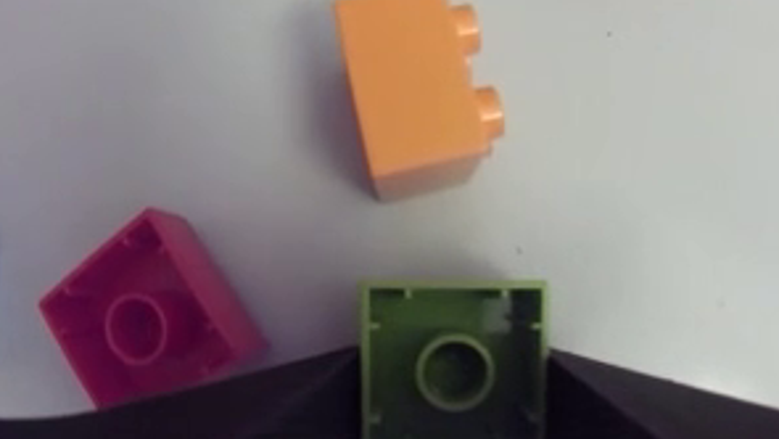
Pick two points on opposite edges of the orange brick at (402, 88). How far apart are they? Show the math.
Real size ≈ 1.9 cm
Opposite edges: (352, 100), (471, 74)
Apparent size = √((471 − 352)² + (100 − 74)²) = 122 px
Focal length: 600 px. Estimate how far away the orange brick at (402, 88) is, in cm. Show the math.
Depth = focal length × real size / apparent size = 600 × 1.9 / 122 = 9.3 cm
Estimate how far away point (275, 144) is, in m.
0.123
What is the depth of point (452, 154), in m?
0.094
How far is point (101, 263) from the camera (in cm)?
9.7
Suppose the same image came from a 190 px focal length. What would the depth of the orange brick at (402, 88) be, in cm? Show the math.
Depth = focal length × real size / apparent size = 190 × 1.9 / 122 = 3.0 cm
